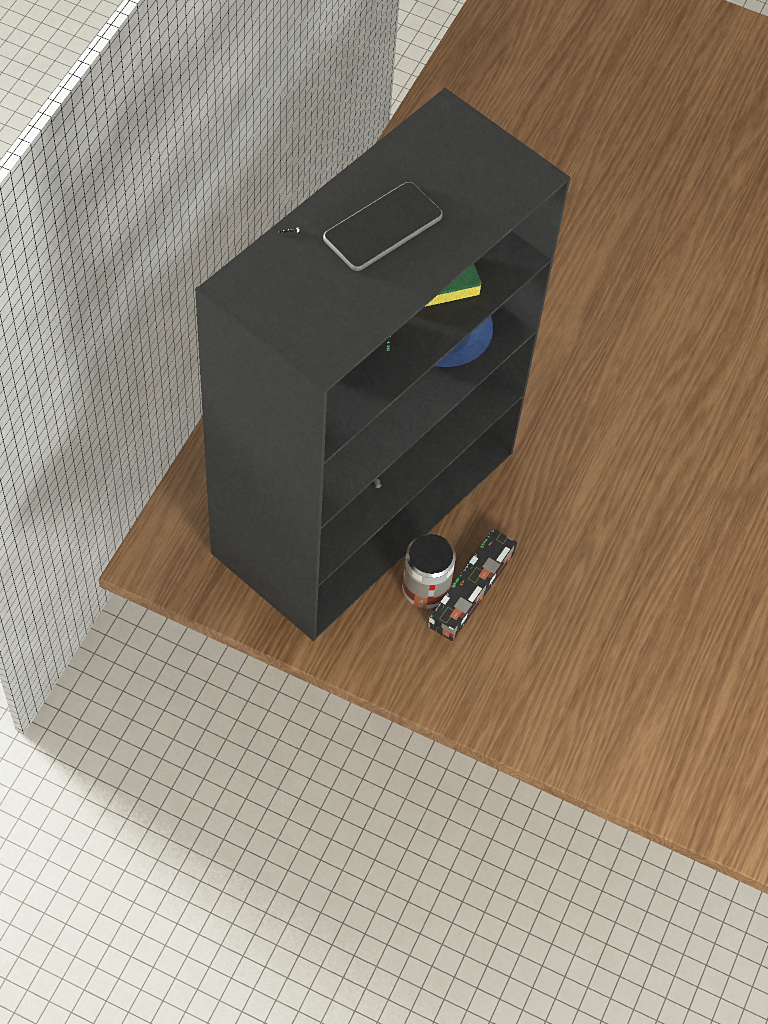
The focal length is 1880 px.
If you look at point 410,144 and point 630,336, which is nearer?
point 410,144

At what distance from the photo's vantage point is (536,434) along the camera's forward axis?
3.05 m

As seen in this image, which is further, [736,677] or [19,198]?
[736,677]

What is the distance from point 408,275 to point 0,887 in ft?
5.48

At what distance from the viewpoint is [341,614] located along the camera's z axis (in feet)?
9.42

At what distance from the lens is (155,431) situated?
142.54 inches

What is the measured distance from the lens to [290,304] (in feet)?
7.61

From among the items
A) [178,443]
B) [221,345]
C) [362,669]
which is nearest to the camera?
[221,345]

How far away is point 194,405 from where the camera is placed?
149.08 inches

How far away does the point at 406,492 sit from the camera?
2782 millimetres

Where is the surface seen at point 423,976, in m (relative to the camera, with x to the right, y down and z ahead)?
(0.072, 0.847, 3.433)

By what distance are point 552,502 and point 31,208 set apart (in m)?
0.93

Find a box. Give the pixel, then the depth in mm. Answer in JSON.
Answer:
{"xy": [472, 584], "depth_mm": 2864}

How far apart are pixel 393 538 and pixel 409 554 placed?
0.14m

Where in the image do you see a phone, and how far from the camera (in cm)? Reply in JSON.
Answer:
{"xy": [382, 226], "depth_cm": 237.6}

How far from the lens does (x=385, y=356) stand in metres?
2.49

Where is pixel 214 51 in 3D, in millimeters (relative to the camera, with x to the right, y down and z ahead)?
(-278, -756, 3090)

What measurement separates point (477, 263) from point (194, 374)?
1234 millimetres

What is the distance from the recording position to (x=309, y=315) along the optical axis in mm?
2312
